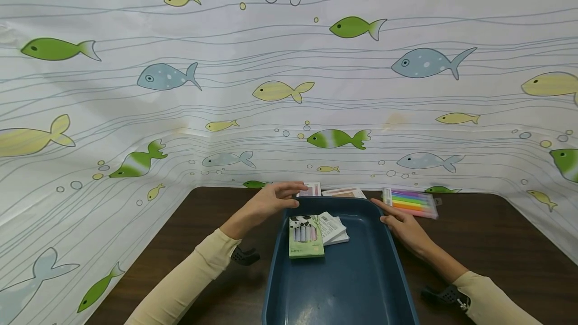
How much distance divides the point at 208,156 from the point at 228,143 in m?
0.089

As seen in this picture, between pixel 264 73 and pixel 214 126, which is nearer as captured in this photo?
pixel 264 73

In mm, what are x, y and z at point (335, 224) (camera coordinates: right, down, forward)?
(108, 178, 538)

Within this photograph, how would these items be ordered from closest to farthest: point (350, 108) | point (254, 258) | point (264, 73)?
point (254, 258) < point (264, 73) < point (350, 108)

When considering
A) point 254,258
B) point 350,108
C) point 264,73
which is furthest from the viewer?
point 350,108

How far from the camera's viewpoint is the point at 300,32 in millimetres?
417

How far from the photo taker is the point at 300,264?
479 mm

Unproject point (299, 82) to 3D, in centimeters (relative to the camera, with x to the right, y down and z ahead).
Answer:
(1.6, -21.1, 50.0)

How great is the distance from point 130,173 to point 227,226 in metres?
0.302

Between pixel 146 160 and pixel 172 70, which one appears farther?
pixel 146 160

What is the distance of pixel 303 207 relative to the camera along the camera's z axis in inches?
23.92

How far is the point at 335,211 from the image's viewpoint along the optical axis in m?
0.589

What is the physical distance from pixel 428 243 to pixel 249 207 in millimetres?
383

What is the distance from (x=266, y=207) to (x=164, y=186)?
1.295 ft

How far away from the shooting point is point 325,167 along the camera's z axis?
2.185ft

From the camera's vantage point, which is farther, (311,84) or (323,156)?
(323,156)

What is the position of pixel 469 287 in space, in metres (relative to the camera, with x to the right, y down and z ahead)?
(0.314, 0.245, 0.371)

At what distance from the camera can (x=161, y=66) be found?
479mm

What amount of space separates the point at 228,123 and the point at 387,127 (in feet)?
1.391

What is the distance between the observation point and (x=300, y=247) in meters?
0.475

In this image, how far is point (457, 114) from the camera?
50.9cm

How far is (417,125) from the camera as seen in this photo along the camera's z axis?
54.5cm

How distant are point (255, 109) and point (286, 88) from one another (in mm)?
98
